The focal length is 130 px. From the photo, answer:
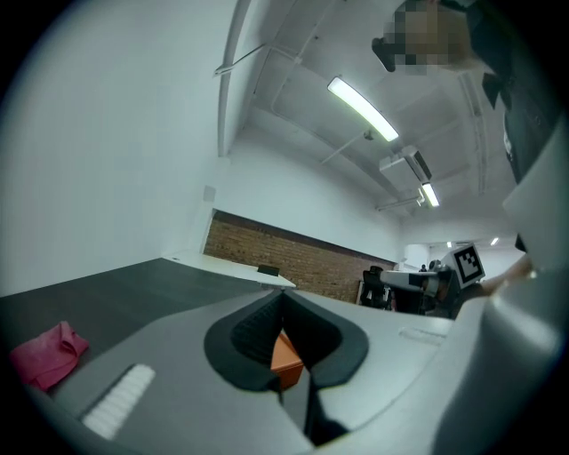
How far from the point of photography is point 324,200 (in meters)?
2.448

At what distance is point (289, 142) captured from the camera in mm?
2276

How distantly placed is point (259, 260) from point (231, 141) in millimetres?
1830

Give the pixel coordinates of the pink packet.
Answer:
(50, 351)

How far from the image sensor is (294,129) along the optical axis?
1.965 metres

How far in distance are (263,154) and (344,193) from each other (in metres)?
1.836

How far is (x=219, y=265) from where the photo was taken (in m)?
1.243

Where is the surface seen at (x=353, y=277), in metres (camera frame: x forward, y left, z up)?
(2.770, -1.654, -1.173)

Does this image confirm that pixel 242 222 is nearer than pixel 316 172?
Yes

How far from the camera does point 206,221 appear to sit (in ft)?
5.280

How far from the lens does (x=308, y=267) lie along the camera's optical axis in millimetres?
2342

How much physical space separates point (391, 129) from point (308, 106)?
1228mm

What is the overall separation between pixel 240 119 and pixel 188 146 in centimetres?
122.0

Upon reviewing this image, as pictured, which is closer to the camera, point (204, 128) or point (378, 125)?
point (204, 128)

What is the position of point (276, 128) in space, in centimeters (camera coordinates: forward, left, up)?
(202.0, 9.4, 171.0)

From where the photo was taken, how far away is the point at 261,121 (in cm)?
190.8

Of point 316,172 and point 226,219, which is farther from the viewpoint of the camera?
point 316,172

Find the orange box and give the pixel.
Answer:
(285, 353)

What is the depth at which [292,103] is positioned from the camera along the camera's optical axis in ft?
5.319
